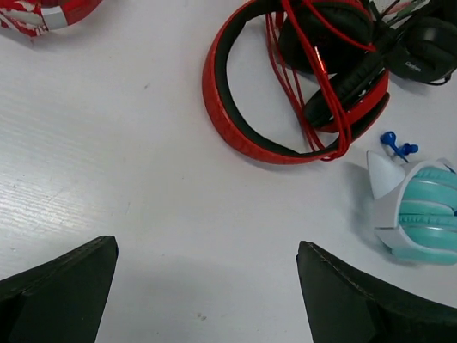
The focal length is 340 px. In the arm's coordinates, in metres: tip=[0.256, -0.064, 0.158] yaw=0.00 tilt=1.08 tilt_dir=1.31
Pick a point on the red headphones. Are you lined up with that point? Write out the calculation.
Red headphones: at (325, 34)
Where the gripper would land, going straight down: (131, 250)
Offset right in the picture ≈ 0.150 m
Offset up in the picture ≈ 0.197 m
Picture right, in the arm's axes = (cos(yaw), sin(yaw)) = (cos(0.00), sin(0.00)) = (1.000, 0.000)
Picture up, in the arm's axes = (-sin(yaw), cos(yaw)) = (0.000, 1.000)
Move = offset right * picture right + offset up * picture up = 0.150 * (1.000, 0.000) + 0.197 * (0.000, 1.000) = (0.150, 0.197) m
Target = tip + move = (0.256, -0.064) + (0.150, 0.197) = (0.406, 0.133) m
Distance to move = sqrt(0.150^2 + 0.197^2) = 0.248 m
Lined up (within 0.02 m)? 0.248 >= 0.02, so no
